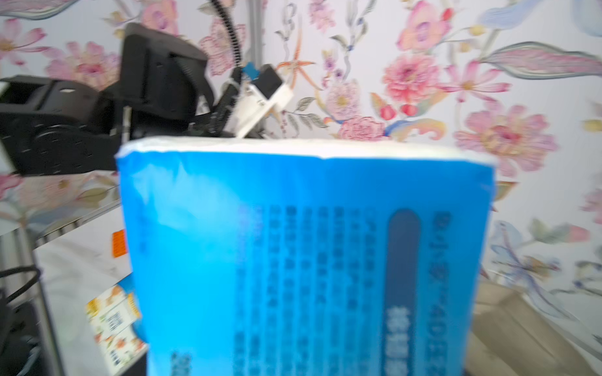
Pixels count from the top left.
The distance between the lens and the point at [544, 188] is 447 mm.
Along the camera's viewing axis, the point at [500, 269] is 571 mm out.
Out of the point at [42, 236] and the point at [273, 43], the one further from the camera is the point at [273, 43].
